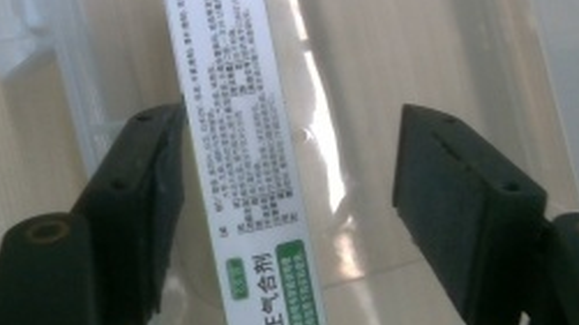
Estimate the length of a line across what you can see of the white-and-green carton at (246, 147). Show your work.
Actual size ≈ 2.7 cm
Edges: (193, 158), (288, 139)
Apparent size = √((288 - 193)² + (158 - 139)²) = 97 px
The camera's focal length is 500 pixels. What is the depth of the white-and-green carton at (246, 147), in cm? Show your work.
Distance from the camera = focal length · actual size / apparent size = 500 · 2.7 / 97 = 13.9 cm
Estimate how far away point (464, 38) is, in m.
0.251
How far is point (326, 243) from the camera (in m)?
0.246
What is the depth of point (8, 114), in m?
0.232
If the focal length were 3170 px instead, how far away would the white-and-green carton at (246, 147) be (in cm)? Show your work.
Distance from the camera = focal length · actual size / apparent size = 3170 · 2.7 / 97 = 88.2 cm
